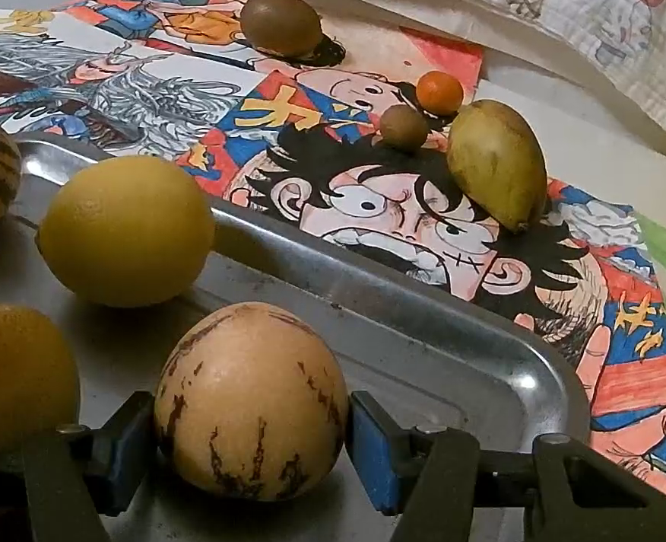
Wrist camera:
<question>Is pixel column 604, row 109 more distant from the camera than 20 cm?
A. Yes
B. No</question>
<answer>A. Yes</answer>
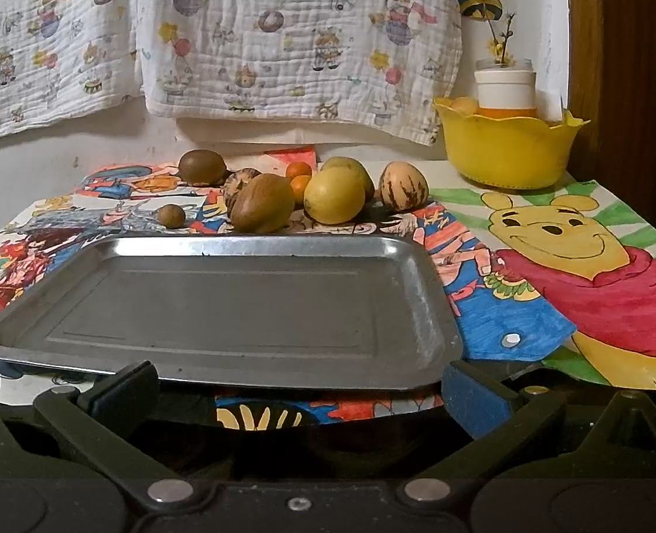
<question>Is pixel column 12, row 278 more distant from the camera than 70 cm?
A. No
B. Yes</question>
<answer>A. No</answer>
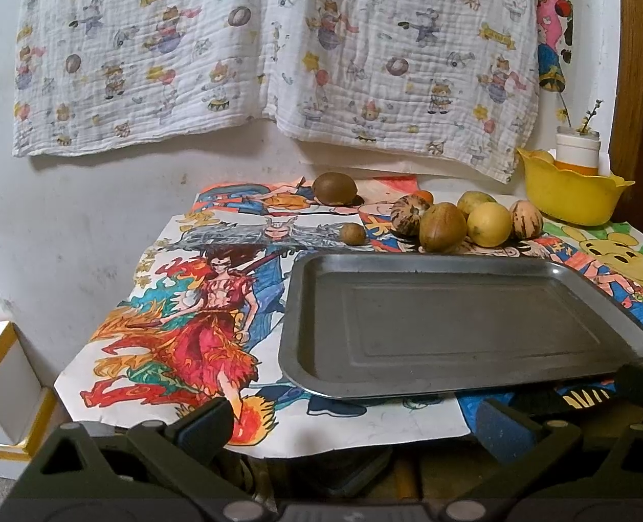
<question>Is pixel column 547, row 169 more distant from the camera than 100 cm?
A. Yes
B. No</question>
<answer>B. No</answer>
